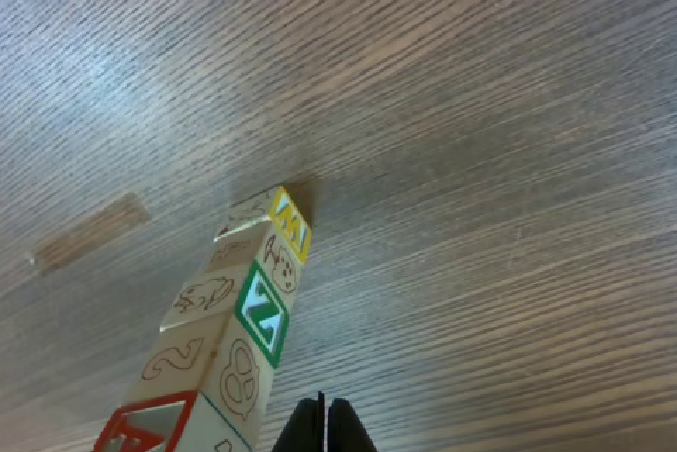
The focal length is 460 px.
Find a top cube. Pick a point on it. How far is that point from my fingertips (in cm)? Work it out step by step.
Where the fingertips would meet: pixel (324, 420), depth ≈ 9.5 cm
Top cube: pixel (270, 206), depth ≈ 20.3 cm
Ahead = object depth - fingertip depth = 20.3 - 9.5 = 10.8 cm
Right of the fingertips ≈ -2.4 cm
Down from the fingertips ≈ -5.5 cm
Straight-line distance = √(ahead² + right² + down²) = √(10.8² + (-2.4)² + (-5.5)²) = 12.4 cm
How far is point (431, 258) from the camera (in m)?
0.231
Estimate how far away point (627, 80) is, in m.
0.174
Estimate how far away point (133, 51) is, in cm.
19.0
